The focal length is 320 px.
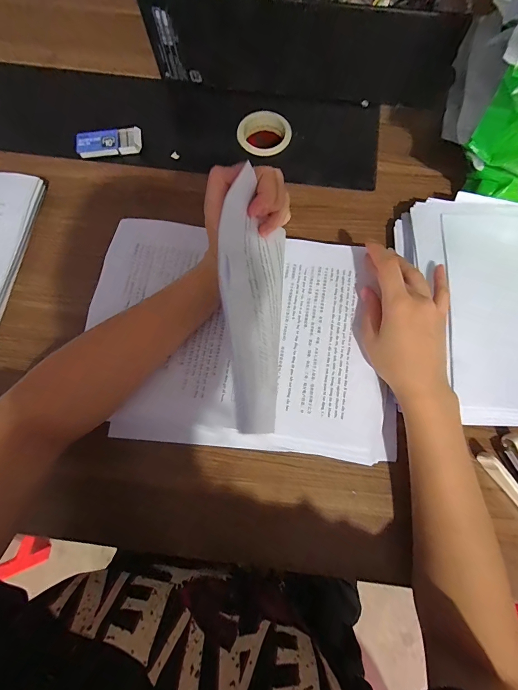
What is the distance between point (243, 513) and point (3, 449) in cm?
20.8

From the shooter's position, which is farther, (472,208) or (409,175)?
(409,175)

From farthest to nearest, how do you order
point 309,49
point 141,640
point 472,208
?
1. point 309,49
2. point 472,208
3. point 141,640

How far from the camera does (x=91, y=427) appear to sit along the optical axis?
11.56 inches

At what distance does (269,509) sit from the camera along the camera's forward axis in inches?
12.47

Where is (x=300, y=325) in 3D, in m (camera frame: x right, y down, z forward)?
(0.044, -0.020, 0.330)

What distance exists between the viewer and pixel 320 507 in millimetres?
313

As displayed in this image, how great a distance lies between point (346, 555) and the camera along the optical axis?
0.303 meters

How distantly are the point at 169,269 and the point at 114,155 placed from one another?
18.9cm

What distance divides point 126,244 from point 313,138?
28.3 cm

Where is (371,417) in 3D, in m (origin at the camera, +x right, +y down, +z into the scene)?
(0.113, 0.071, 0.312)

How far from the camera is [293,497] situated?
0.318m

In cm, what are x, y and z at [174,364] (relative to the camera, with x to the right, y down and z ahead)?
(-8.3, 2.0, 32.3)

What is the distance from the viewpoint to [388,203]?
15.44 inches

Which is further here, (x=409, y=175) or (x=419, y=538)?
(x=409, y=175)

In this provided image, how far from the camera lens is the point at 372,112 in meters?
0.423

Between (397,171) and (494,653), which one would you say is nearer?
(494,653)

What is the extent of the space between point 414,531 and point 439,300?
213 mm

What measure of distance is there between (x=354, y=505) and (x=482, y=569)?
0.106 m

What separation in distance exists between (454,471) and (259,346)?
0.188m

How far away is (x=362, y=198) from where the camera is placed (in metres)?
0.394

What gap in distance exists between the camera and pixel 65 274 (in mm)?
379

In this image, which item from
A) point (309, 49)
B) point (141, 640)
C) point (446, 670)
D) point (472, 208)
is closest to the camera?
point (141, 640)
